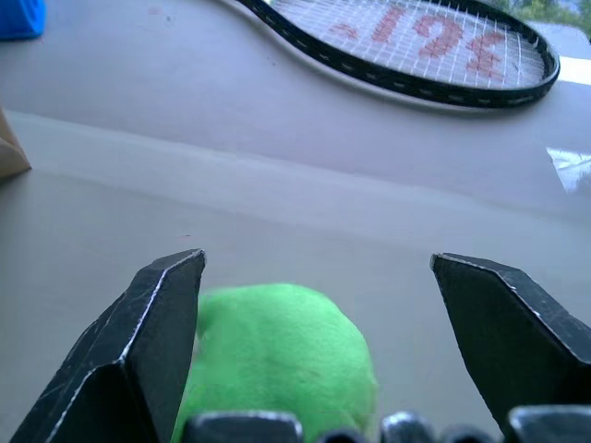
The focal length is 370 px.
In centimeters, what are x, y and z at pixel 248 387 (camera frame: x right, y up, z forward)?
(-1.3, -5.3, 11.7)

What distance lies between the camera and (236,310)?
13.6 cm

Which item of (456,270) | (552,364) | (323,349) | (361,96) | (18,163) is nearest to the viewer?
(552,364)

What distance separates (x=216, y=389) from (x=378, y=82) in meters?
0.267

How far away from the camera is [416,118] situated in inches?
11.11

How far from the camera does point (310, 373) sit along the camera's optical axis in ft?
0.395

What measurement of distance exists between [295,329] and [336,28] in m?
0.301

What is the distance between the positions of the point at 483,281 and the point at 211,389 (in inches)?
3.45

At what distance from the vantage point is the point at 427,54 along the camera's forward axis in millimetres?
329

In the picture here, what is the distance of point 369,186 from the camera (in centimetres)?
23.2

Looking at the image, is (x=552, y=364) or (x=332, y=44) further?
(x=332, y=44)

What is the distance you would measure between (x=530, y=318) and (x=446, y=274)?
0.033 meters

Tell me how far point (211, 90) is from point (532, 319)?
0.871ft

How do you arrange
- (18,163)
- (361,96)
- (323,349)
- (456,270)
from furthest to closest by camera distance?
(361,96) > (18,163) > (323,349) > (456,270)

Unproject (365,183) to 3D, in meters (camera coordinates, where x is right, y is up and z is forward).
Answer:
(0.048, 0.025, 0.233)

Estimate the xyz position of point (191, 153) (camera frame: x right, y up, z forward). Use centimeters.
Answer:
(-6.4, 4.4, 23.4)

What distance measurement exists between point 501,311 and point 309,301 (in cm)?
8.0

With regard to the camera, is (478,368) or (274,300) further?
(274,300)

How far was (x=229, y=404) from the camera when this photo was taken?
114 millimetres

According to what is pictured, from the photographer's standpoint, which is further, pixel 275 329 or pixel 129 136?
pixel 129 136

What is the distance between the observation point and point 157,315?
6.8 cm

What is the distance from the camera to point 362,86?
0.302m

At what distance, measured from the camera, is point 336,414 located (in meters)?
0.116
